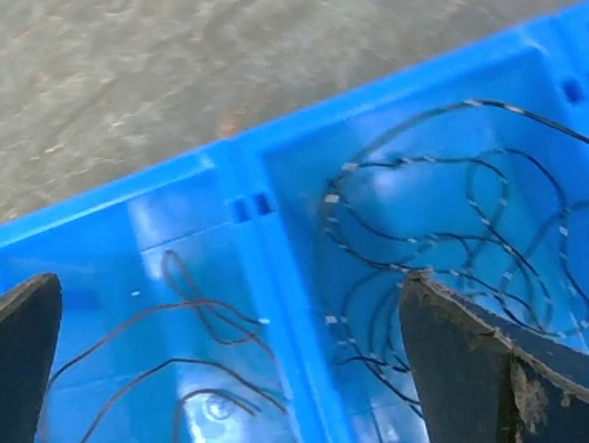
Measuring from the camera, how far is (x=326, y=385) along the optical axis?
26.2 centimetres

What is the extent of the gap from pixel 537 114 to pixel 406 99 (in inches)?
2.50

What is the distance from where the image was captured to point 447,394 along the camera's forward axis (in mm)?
122

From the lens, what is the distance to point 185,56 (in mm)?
420

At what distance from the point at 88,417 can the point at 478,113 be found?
28.0 centimetres

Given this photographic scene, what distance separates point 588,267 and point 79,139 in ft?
1.08

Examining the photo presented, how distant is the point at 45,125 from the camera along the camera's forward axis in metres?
0.43

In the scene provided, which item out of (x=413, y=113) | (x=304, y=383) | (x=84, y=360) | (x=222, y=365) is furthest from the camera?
(x=222, y=365)

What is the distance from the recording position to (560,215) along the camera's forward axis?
31.8 cm

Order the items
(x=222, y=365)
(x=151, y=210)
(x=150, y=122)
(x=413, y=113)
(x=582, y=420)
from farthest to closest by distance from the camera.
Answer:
1. (x=150, y=122)
2. (x=222, y=365)
3. (x=151, y=210)
4. (x=413, y=113)
5. (x=582, y=420)

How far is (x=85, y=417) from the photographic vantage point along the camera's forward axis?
1.101 ft

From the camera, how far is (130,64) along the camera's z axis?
0.43 meters

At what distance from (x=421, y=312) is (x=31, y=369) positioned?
86 millimetres

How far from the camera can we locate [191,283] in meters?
0.39

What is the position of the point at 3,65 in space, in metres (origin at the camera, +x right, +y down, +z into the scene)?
(-0.224, -0.120, 0.444)

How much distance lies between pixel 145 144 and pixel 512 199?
240 millimetres

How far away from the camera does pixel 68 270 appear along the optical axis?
358mm

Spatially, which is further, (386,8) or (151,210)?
(386,8)

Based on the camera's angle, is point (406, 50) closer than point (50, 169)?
Yes

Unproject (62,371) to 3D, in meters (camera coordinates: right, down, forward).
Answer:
(-0.130, 0.084, 0.327)

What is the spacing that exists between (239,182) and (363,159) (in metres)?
0.12

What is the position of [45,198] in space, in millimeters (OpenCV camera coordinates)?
(-180, -17, 421)

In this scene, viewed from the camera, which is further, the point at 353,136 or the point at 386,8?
the point at 386,8
